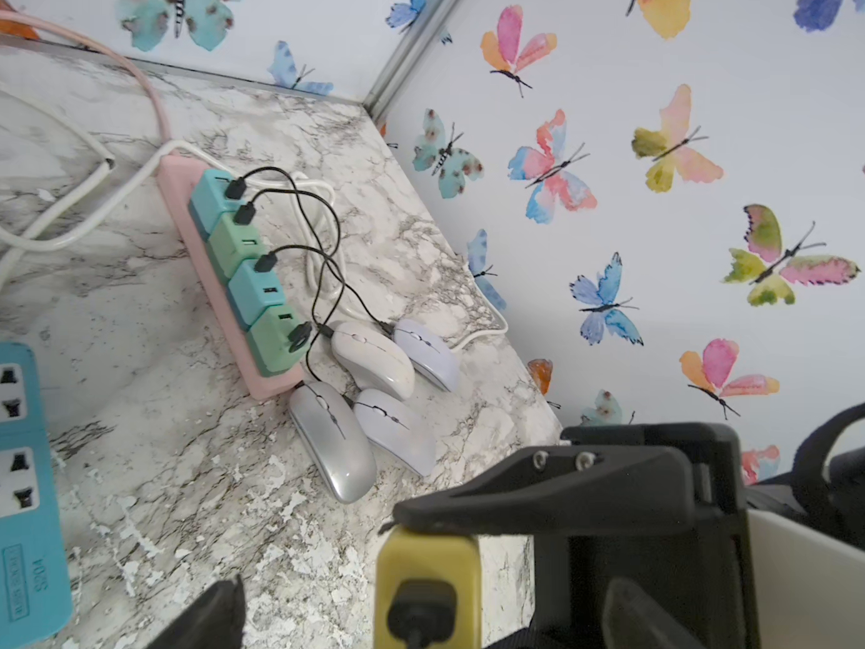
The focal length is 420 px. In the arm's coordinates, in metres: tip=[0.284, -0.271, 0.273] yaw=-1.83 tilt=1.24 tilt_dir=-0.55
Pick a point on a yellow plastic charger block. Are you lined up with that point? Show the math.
Yellow plastic charger block: at (425, 643)
Spot straight below the gripper: (416, 595)
Error right in the image ≈ 0.002 m
Error up in the image ≈ -0.009 m
Image right, in the arm's axes = (cos(yaw), sin(yaw)) = (cos(-1.83), sin(-1.83)) = (-0.256, -0.967)
Image up, in the arm's axes = (-sin(yaw), cos(yaw)) = (0.967, -0.256)
Move = error right × image right + error up × image up = 0.002 × (-0.256, -0.967) + (-0.009) × (0.967, -0.256) = (-0.009, 0.000) m
New position = tip + move = (0.284, -0.271) + (-0.009, 0.000) = (0.275, -0.271) m
Distance to move = √((-0.009)² + 0.000²) = 0.009 m
Lined up (within 0.02 m)? 0.009 < 0.02, so yes
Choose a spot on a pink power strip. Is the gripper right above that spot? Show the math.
Pink power strip: at (267, 384)
Spot straight below the gripper: (416, 595)
Error right in the image ≈ 0.023 m (as if seen from straight overhead; perspective puts the point's pixel left of the landing spot)
Error up in the image ≈ 0.184 m
Image right, in the arm's axes = (cos(yaw), sin(yaw)) = (cos(-1.83), sin(-1.83)) = (-0.256, -0.967)
Image up, in the arm's axes = (-sin(yaw), cos(yaw)) = (0.967, -0.256)
Move = error right × image right + error up × image up = 0.023 × (-0.256, -0.967) + 0.184 × (0.967, -0.256) = (0.172, -0.069) m
New position = tip + move = (0.284, -0.271) + (0.172, -0.069) = (0.456, -0.340) m
Distance to move = √(0.172² + (-0.069)²) = 0.185 m
Lined up (within 0.02 m)? 0.185 ≥ 0.02, so no
